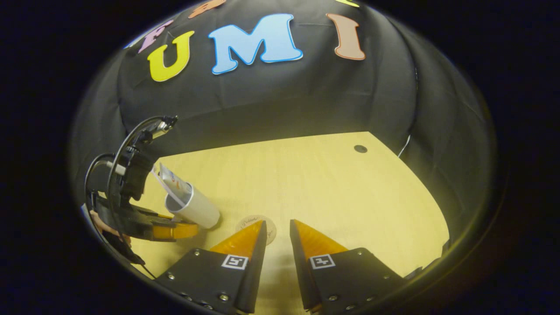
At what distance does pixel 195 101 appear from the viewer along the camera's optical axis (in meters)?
0.48

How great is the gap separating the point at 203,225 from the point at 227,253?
19.2cm

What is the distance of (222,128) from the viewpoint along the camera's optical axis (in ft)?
1.87

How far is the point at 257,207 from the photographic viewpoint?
0.31 meters

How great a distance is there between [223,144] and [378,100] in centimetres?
73.5

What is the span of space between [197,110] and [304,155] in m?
0.51

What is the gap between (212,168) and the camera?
455 millimetres

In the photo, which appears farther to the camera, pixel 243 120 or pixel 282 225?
pixel 243 120

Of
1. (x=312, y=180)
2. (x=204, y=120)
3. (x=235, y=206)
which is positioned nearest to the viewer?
(x=235, y=206)

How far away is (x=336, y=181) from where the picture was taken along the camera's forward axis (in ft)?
1.16

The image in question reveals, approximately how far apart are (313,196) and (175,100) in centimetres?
72.5

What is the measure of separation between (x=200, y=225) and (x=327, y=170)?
1.191 ft

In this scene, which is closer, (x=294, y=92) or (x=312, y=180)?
(x=312, y=180)

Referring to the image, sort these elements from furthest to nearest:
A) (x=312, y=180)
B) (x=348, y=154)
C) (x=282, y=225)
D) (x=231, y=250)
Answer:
1. (x=348, y=154)
2. (x=312, y=180)
3. (x=282, y=225)
4. (x=231, y=250)

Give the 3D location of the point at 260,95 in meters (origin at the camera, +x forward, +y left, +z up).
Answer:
(0.477, 0.077, 0.282)

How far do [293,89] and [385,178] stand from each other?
460mm

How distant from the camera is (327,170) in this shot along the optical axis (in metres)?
0.40

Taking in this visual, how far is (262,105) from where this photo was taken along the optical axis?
0.50 metres

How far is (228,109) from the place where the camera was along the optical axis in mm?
517

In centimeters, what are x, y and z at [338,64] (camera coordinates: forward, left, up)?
(36.3, -21.1, 40.0)

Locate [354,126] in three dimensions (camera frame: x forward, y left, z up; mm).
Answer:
(542, -324, 172)

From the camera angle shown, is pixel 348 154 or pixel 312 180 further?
pixel 348 154

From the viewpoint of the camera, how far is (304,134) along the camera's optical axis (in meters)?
0.58
